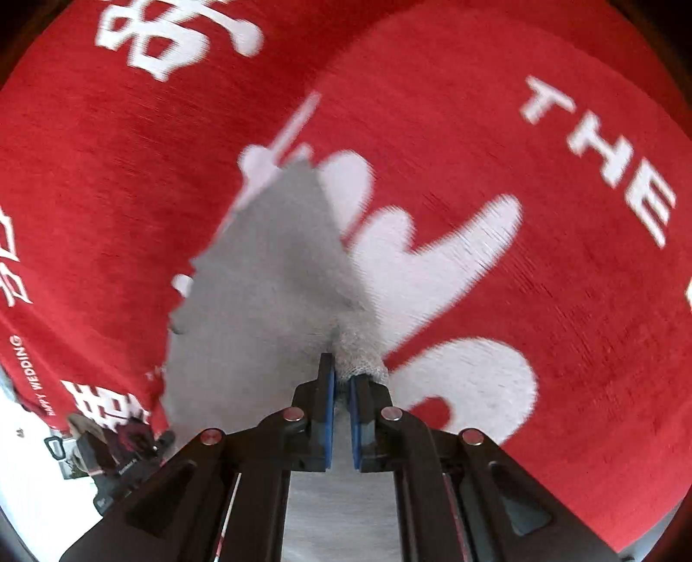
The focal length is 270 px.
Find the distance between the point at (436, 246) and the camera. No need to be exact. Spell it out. eleven centimetres
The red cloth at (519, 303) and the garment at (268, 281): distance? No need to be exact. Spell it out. fifteen centimetres
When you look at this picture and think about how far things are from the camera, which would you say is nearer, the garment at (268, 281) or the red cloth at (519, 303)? the red cloth
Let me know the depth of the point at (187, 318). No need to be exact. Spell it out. twenty-eight centimetres
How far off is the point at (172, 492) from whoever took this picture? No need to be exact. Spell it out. five centimetres
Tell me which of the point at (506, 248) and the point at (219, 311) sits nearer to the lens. the point at (506, 248)
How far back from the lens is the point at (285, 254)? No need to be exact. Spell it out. eighteen centimetres
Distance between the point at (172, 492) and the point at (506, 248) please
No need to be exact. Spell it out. fifteen centimetres
